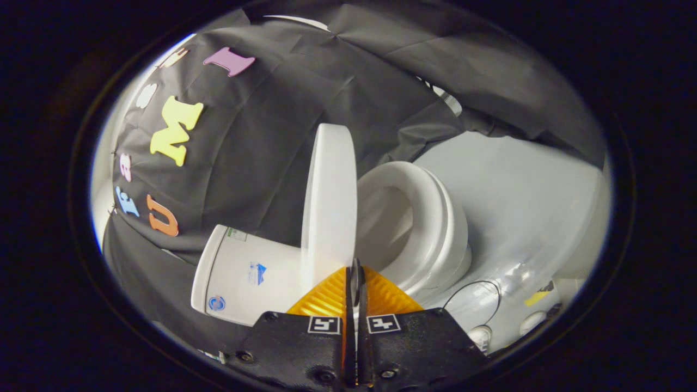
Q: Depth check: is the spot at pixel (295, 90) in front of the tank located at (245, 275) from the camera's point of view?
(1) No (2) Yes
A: 1
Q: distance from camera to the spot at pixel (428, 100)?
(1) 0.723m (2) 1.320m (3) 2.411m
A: 1
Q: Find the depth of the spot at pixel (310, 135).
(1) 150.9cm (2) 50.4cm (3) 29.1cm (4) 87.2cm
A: 4
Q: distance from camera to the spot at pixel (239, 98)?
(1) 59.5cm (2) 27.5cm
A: 1
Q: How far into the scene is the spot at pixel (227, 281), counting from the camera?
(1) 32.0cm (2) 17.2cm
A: 1
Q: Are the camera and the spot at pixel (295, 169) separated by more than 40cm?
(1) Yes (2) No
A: 1
